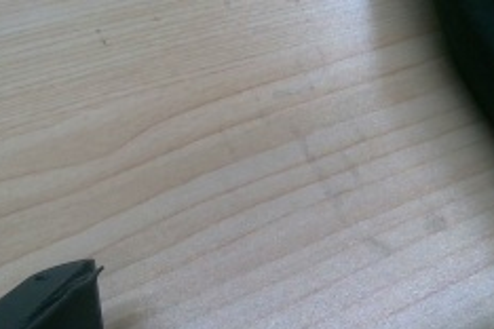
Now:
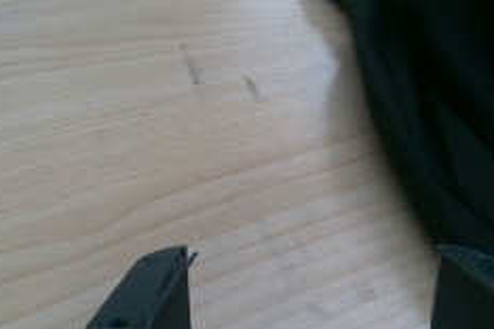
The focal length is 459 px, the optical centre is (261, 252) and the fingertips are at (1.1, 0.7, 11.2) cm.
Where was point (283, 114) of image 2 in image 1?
[322, 15]
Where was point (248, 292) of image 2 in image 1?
[291, 222]
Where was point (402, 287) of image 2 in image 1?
[478, 214]
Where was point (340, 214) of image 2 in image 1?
[398, 129]
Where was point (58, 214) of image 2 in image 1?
[58, 136]
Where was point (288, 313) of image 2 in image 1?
[341, 247]
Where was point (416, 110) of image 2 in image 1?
[488, 1]
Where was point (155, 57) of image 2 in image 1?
out of view
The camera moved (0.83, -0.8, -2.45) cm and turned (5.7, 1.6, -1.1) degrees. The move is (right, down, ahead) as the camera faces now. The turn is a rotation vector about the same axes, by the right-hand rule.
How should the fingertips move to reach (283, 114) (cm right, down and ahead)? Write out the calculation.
Match in image 1: (322, 15)
Lens distortion: small
Corrected for the turn = (322, 15) rotated by (-5.7, -1.6, 1.1) degrees = (310, 72)
Shift in y = 72 − 114 = -42 px
Pixels from centre = 72 − 252 = -180 px
Depth = (focal length × move down − pixels from centre × move ahead) ÷ shift = (459 × (-0.8) − (-180) × (-2.45)) ÷ (-42) = (-367.2 − 441) ÷ (-42) = -808.2 ÷ (-42) = 19.2 cm
Right of the camera = (x − centre x) × depth ÷ focal length = (283 − 261) × 19.2 ÷ 459 = 0.9 cm
Down from the camera = (y − centre y) × depth ÷ focal length = (114 − 252) × 19.2 ÷ 459 = -5.8 cm
From the fingertips = (right, down, depth) − fingertips = (0.9, -5.8, 19.2) − (1.1, 0.7, 11.2) = (-0.2, -6.5, 8.0) cm
Between the fingers? no
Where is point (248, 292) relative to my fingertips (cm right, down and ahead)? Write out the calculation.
Match in image 1: (291, 222)
Lens distortion: small
Corrected for the turn = (291, 222) rotated by (-5.7, -1.6, 1.1) degrees = (278, 268)
Shift in x = 278 − 248 = 30 px
Pixels from centre = 278 − 261 = 17 px
Depth = (focal length × move right − pixels from centre × move ahead) ÷ shift = (459 × 0.83 − 17 × (-2.45)) ÷ 30 = (380.97 − (-41.65)) ÷ 30 = 422.62 ÷ 30 = 14.1 cm
Right of the camera = (x − centre x) × depth ÷ focal length = (248 − 261) × 14.1 ÷ 459 = -0.4 cm
Down from the camera = (y − centre y) × depth ÷ focal length = (292 − 252) × 14.1 ÷ 459 = 1.2 cm
From the fingertips = (right, down, depth) − fingertips = (-0.4, 1.2, 14.1) − (1.1, 0.7, 11.2) = (-1.5, 0.5, 2.9) cm
Between the fingers? no
